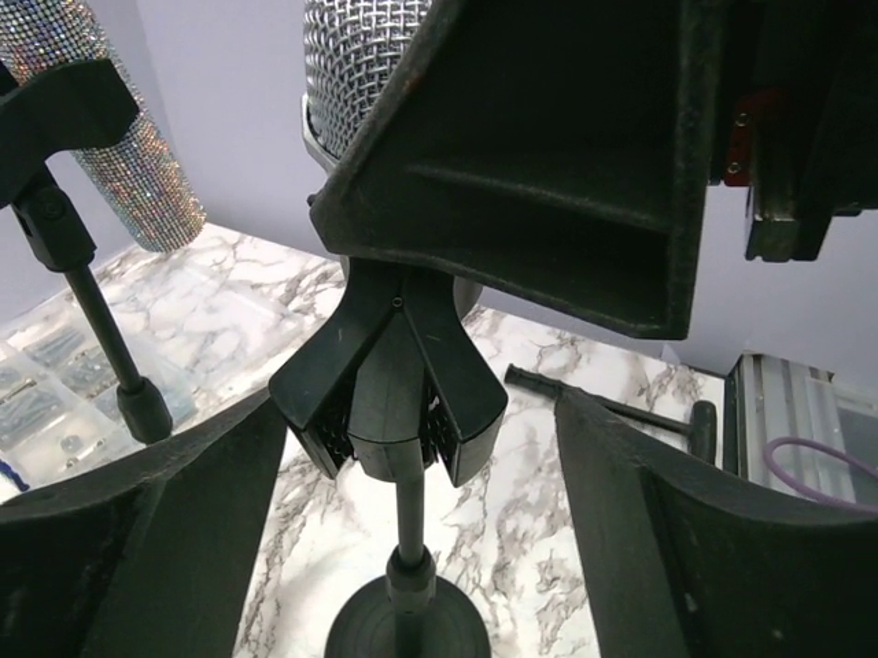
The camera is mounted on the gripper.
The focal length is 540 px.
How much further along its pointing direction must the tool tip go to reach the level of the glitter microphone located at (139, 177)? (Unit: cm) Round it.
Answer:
About 14cm
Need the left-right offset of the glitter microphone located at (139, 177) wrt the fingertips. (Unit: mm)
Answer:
Left: 140mm
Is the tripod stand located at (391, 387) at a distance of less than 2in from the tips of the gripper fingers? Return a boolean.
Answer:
True
